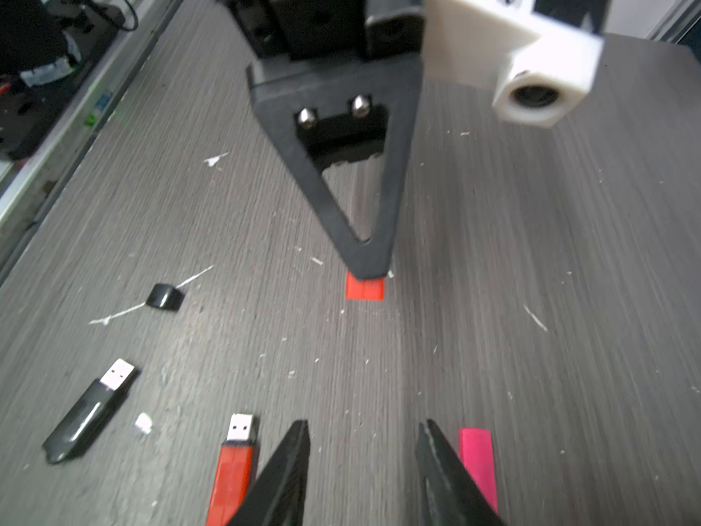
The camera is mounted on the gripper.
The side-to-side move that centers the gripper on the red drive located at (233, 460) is 8 cm left.
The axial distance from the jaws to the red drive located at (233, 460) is 4 cm.
